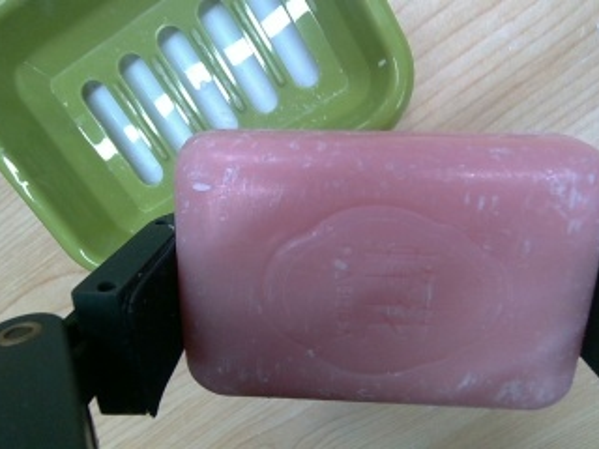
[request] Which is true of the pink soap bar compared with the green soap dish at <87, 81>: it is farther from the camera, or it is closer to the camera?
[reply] closer
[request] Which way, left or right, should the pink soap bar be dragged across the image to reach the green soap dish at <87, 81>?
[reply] left
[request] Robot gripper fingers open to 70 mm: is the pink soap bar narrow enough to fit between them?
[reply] yes
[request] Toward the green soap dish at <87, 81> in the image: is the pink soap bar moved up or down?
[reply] up
